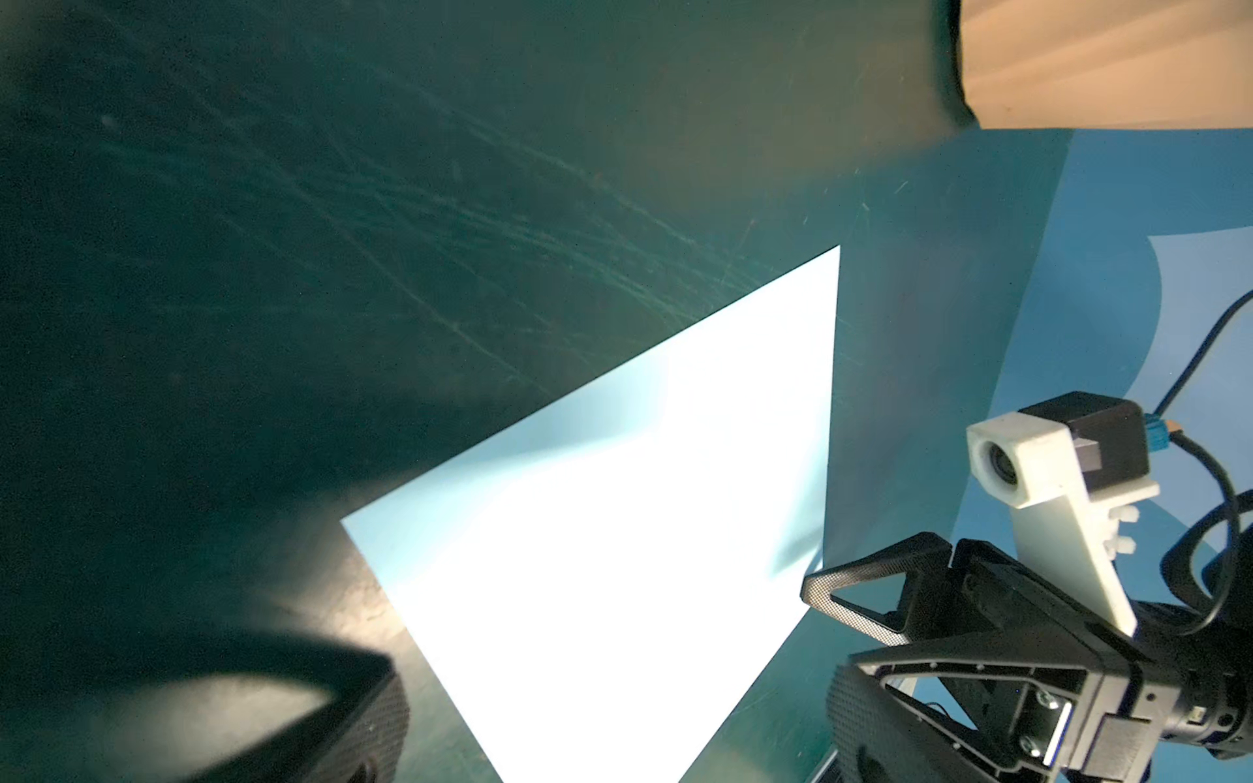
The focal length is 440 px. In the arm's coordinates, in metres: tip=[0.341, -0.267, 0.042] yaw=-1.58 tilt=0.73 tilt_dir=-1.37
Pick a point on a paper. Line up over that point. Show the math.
Paper: pixel (589, 564)
Spot straight below the gripper: (543, 583)
Gap right in the image ≈ 0.015 m
Gap up in the image ≈ -0.002 m
Image right, in the arm's axes = (cos(yaw), sin(yaw)) = (cos(-1.58), sin(-1.58)) = (-0.009, -1.000)
Image up, in the arm's axes = (-sin(yaw), cos(yaw)) = (1.000, -0.009)
Move = gap right × image right + gap up × image up = 0.015 × (-0.009, -1.000) + (-0.002) × (1.000, -0.009) = (-0.002, -0.015) m
New position = tip + move = (0.341, -0.267) + (-0.002, -0.015) = (0.339, -0.282) m
Length of the move = √((-0.002)² + (-0.015)²) = 0.015 m
Lined up already (within 0.02 m)? 0.015 < 0.02, so yes
